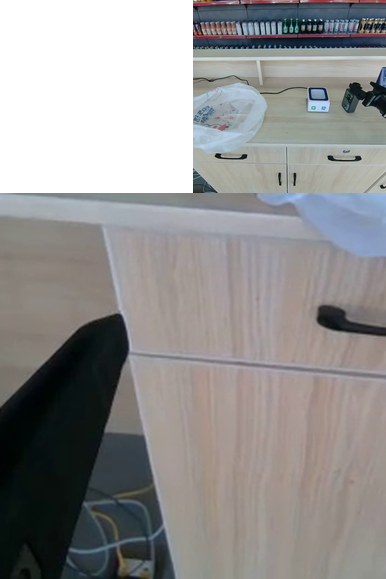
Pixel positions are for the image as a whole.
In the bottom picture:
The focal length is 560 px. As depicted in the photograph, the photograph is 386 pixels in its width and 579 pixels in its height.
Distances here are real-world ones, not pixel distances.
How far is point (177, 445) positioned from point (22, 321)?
0.659m

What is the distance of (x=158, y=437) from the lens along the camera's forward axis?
0.580 meters

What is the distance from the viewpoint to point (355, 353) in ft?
1.450

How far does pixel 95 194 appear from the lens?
40.0 centimetres

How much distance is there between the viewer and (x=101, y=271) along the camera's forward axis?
1005 mm

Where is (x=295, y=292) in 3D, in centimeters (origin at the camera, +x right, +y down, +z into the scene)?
(7.7, -7.0, 41.0)

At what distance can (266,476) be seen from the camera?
0.597 m

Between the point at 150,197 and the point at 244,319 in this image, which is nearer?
the point at 150,197

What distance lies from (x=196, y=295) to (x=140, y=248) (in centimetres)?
5.5

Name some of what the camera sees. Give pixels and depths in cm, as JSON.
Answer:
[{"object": "cabinet drawer", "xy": [269, 292], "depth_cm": 41.5}]

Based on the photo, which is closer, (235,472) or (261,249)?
(261,249)

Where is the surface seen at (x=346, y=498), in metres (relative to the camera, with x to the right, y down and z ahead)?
(0.170, 0.126, 0.604)

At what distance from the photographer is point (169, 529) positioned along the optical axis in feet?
2.376

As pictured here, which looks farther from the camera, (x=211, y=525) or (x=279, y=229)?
(x=211, y=525)

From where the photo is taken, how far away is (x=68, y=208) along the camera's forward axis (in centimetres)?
40.3

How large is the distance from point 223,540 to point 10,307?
646 mm

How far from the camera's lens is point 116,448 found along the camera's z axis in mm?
1337

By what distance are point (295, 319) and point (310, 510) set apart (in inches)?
11.33
